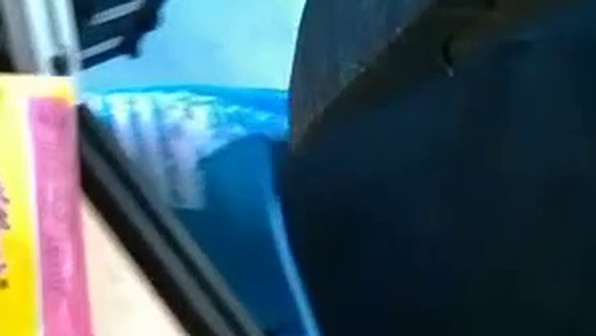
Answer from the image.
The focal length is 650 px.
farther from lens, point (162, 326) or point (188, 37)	point (188, 37)
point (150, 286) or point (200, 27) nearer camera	point (150, 286)
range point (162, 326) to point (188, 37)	123.3 cm
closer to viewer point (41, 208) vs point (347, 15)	point (347, 15)
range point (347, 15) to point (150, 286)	19.7 cm
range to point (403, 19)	7.0 cm
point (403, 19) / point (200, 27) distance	143.4 cm
